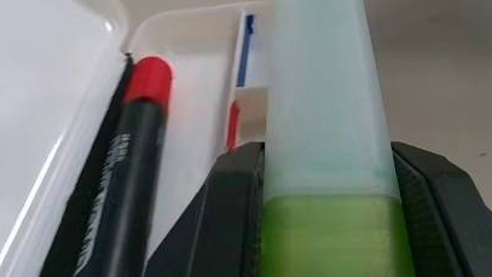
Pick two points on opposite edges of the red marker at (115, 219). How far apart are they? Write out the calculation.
Real size ≈ 2.0 cm
Endpoints: (91, 213), (149, 228)
Size in the image = √((149 - 91)² + (228 - 213)²) = 60 px
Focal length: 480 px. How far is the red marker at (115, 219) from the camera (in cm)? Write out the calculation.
Distance = focal length · real size / size in the image = 480 · 2.0 / 60 = 16.0 cm
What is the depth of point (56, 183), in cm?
16.1
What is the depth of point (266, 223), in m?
0.08
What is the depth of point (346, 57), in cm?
11.4
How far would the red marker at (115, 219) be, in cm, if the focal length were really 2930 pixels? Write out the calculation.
Distance = focal length · real size / size in the image = 2930 · 2.0 / 60 = 97.7 cm
